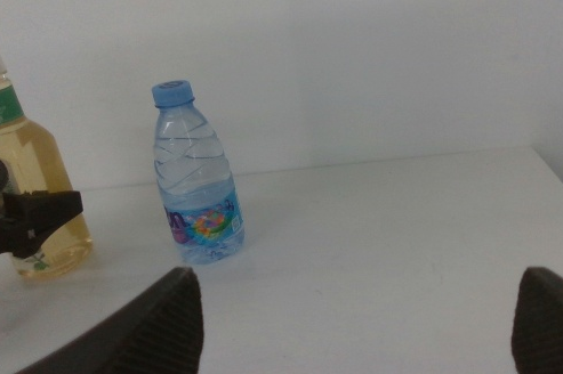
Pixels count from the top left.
the bottle near (195, 180) aperture needed	6.2 centimetres.
the bottle near (195, 180) observed depth	44.7 centimetres.
